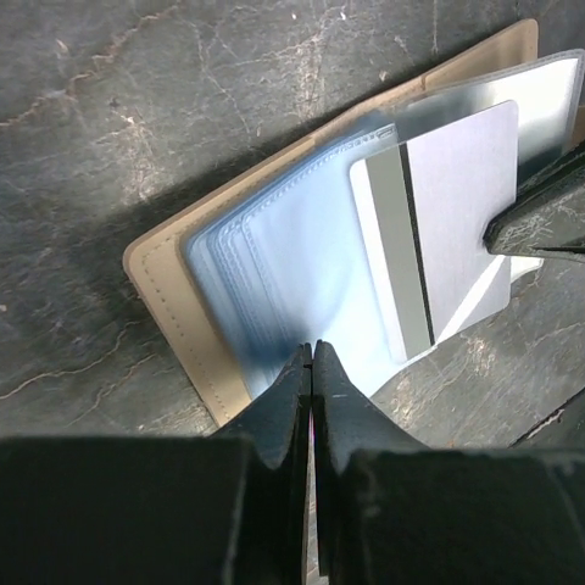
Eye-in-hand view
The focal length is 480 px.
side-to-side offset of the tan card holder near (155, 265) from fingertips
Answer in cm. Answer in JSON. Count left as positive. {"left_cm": 3.7}
